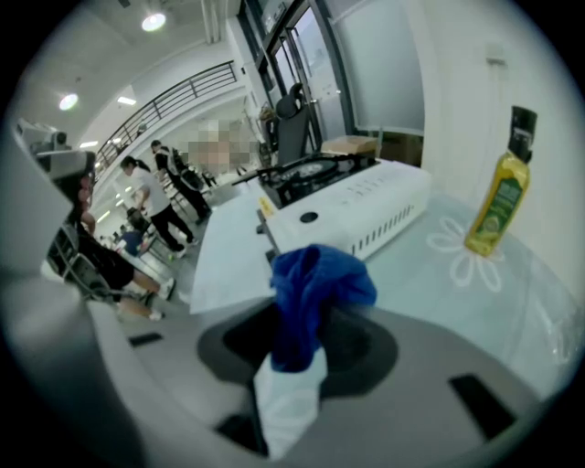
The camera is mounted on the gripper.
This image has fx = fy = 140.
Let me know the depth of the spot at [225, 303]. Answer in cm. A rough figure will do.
19 centimeters.
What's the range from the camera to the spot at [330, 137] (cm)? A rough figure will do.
176 centimeters.
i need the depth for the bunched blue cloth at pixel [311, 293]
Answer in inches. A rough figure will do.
4 inches.
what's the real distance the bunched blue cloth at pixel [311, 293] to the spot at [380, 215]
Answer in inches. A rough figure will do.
4 inches.
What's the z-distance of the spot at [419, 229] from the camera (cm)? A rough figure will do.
18 centimeters.
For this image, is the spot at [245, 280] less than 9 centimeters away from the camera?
No.
